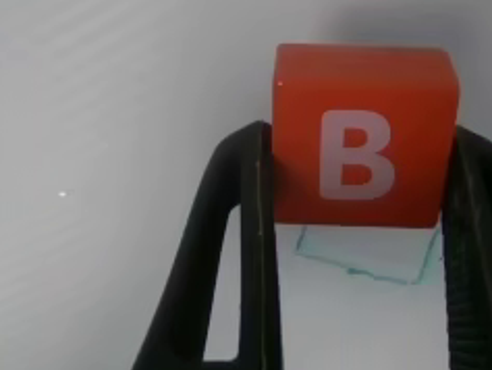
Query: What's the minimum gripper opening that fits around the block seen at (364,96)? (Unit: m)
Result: Best guess: 0.031 m.
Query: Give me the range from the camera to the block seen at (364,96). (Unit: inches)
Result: Its depth is about 4.4 in.
